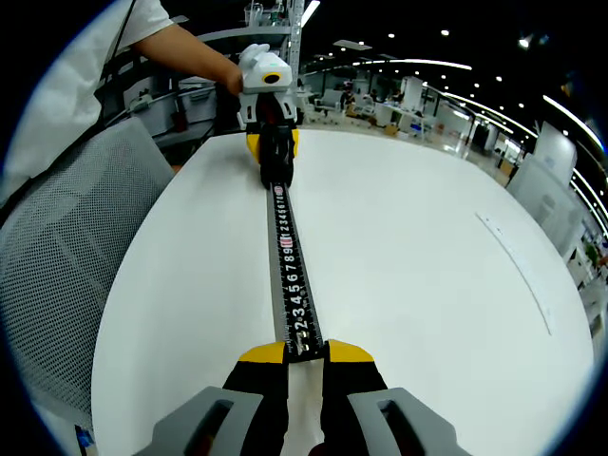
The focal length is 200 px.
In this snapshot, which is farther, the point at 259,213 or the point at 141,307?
the point at 259,213

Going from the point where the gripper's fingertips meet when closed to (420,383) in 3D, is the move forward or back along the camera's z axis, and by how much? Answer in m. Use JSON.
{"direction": "back", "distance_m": 0.022}

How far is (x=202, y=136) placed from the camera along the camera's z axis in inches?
37.85

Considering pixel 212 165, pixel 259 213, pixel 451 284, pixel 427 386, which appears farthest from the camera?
pixel 212 165

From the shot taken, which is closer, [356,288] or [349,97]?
[356,288]

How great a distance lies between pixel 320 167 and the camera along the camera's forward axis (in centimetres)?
36.3

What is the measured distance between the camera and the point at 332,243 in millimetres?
212

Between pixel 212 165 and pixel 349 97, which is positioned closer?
pixel 212 165

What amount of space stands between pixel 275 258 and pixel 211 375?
116mm

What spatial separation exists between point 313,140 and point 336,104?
16.053 ft

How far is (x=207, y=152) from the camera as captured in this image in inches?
16.56

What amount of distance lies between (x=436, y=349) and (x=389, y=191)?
25.5 centimetres

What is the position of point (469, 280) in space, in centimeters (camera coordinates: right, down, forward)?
(18.8, 4.6, 17.4)

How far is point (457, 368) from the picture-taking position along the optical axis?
0.351 ft

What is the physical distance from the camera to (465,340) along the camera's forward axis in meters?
0.124

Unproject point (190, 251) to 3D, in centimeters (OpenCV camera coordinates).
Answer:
(-12.6, 1.1, 19.0)

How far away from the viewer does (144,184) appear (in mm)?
255

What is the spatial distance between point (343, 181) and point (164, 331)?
0.318 m

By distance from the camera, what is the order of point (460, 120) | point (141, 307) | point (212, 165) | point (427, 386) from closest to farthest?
point (427, 386) < point (141, 307) < point (212, 165) < point (460, 120)

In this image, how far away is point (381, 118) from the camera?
3.900 metres

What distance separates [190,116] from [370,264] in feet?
4.689

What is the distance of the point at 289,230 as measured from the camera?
21.0 centimetres

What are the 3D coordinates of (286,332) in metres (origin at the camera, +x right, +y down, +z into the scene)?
(-0.013, 0.059, 0.118)

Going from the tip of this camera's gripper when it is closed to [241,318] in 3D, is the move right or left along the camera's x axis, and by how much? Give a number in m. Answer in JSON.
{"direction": "left", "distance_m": 0.055}

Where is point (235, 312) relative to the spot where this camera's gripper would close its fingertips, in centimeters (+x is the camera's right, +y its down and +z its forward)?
(-6.2, -0.5, 2.1)

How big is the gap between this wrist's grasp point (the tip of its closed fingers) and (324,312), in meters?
0.030

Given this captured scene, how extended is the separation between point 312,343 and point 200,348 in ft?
0.273
